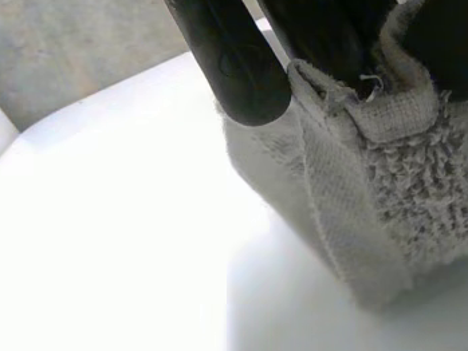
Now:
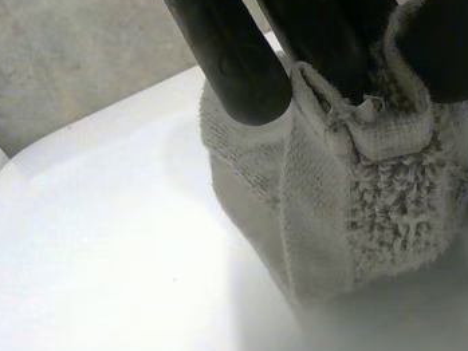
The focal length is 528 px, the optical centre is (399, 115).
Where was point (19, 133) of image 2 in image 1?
[30, 107]
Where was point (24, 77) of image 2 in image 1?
[35, 50]
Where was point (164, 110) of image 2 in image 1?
[176, 85]
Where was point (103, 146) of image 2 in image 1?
[115, 120]
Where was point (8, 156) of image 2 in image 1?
[19, 130]
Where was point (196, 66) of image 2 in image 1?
hidden
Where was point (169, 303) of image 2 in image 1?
[183, 274]
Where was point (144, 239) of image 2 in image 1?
[156, 210]
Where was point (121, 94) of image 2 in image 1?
[133, 69]
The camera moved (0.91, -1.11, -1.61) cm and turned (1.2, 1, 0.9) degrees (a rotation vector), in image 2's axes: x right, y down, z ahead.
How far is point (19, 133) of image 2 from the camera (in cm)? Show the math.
Match in image 1: (30, 107)
Lens distortion: too large to triangulate
Estimated depth ≈ 61.0 cm
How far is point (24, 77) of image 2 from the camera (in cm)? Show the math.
Match in image 1: (35, 50)
Lens distortion: small
Without the rotation = (35, 50) rotated by (-1.2, -1, -0.9) degrees = (21, 66)
Shift in y = 66 − 77 = -11 px
Pixels from centre = 66 − 115 = -49 px
Depth = (focal length × move down − pixels from centre × move ahead) ÷ shift = (528 × (-1.11) − (-49) × (-1.61)) ÷ (-11) = (-586.08 − 78.89) ÷ (-11) = -664.97 ÷ (-11) = 60.5 cm
